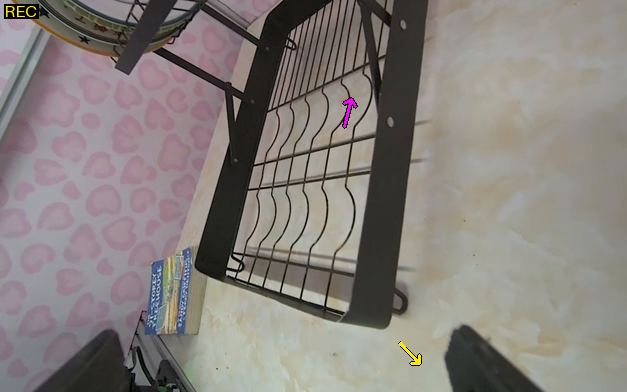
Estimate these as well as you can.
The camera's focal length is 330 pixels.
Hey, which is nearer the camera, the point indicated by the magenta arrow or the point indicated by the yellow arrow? The nearer one is the point indicated by the yellow arrow.
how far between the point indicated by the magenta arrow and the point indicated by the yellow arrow Close to 10.6 in.
